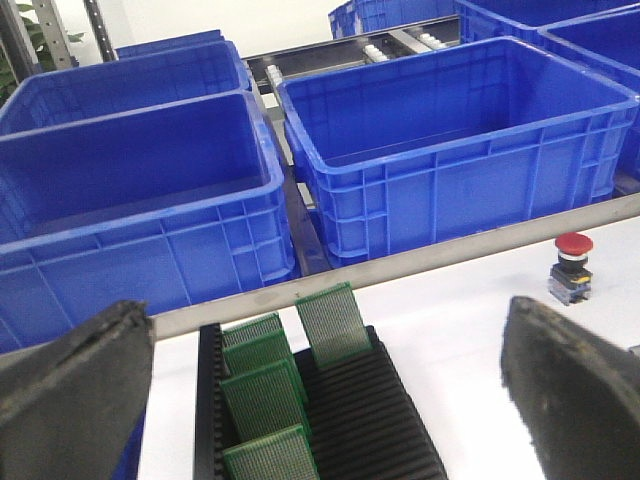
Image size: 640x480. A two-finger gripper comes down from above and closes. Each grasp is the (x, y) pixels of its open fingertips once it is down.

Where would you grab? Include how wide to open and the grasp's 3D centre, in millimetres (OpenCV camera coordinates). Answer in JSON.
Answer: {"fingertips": [[543, 259], [601, 266]], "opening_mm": 58, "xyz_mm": [280, 51, 552]}

